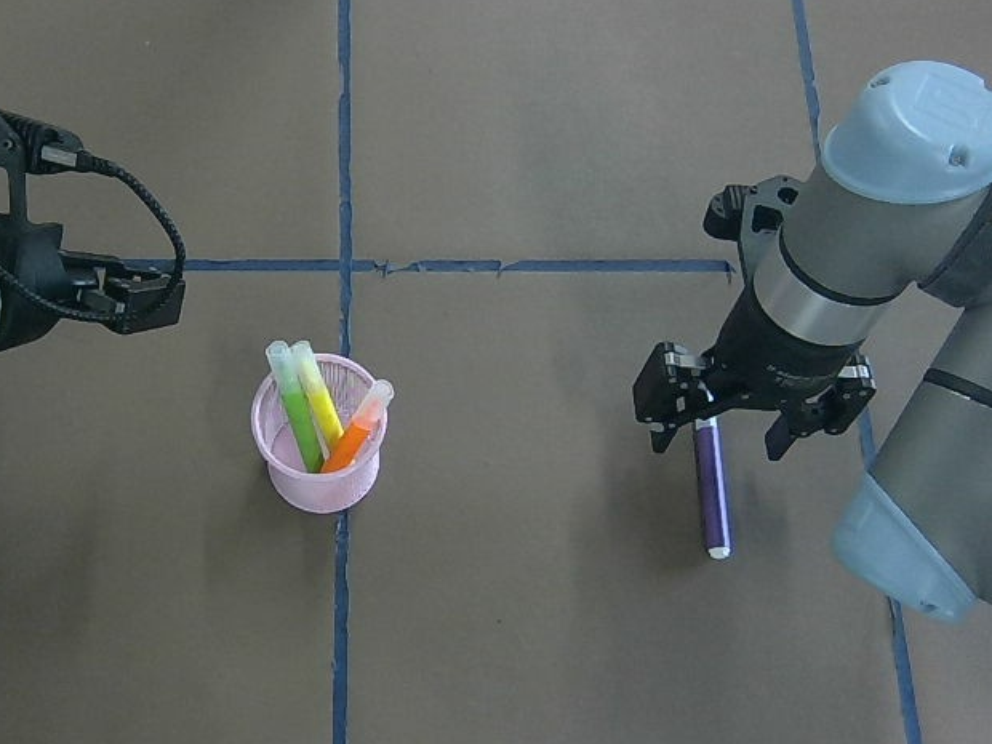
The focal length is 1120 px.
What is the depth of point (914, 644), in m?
0.792
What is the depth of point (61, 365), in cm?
86.5
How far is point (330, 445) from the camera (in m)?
0.774
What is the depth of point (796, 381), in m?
0.678
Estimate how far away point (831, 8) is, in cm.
98.6
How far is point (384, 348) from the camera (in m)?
0.870
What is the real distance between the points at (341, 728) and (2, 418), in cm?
34.6
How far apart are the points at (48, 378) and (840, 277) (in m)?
0.566
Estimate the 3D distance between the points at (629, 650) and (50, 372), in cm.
47.9
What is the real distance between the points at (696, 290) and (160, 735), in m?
0.529
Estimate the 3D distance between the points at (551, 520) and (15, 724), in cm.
40.4
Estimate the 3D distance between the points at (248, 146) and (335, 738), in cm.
48.1
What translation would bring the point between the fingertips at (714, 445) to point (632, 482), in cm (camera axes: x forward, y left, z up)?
2.3, 5.4, -2.8
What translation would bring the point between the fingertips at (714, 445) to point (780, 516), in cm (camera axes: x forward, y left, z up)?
1.5, -5.3, -5.3
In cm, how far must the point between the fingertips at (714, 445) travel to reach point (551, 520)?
13.0
